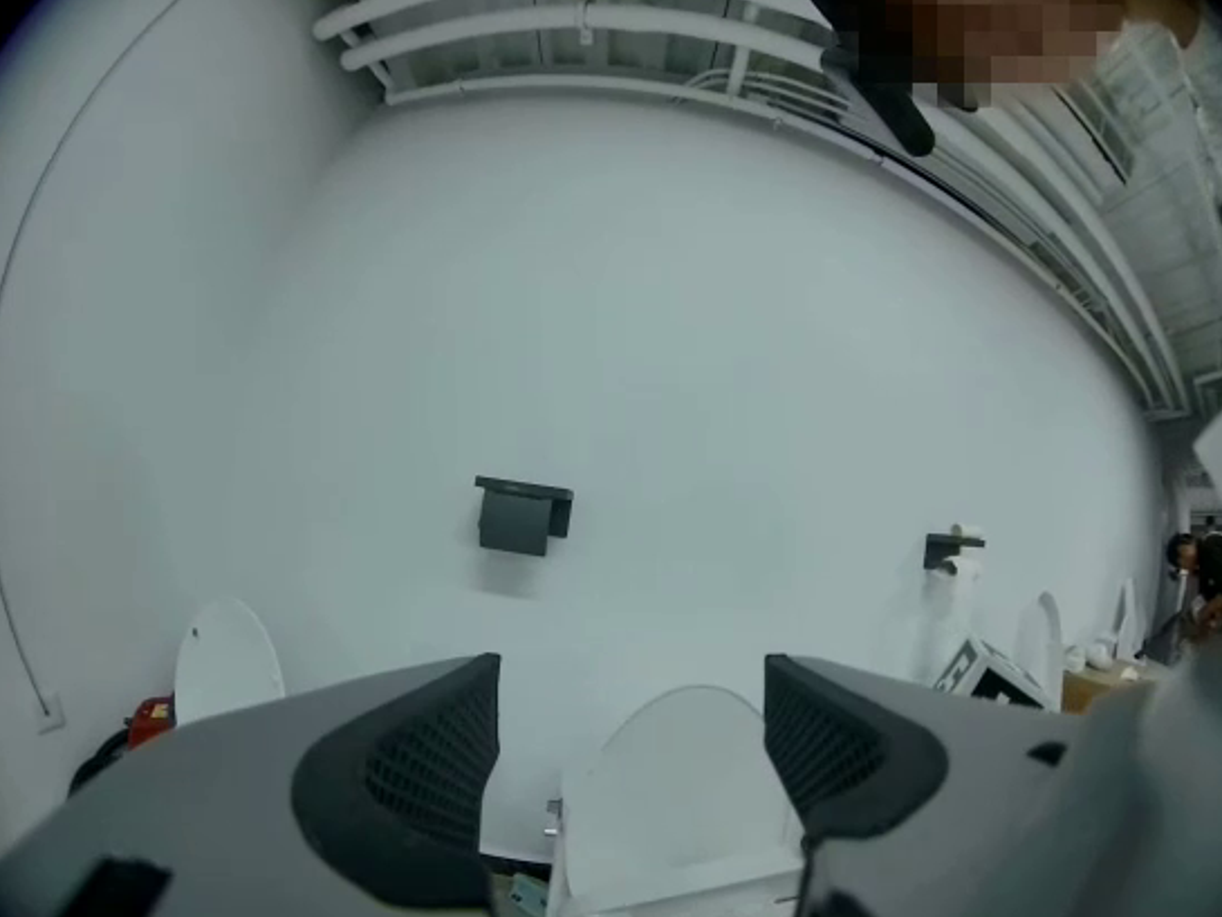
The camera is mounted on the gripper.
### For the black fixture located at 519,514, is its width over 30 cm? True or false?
False.

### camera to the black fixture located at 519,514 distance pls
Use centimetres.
Roughly 59.8 cm.

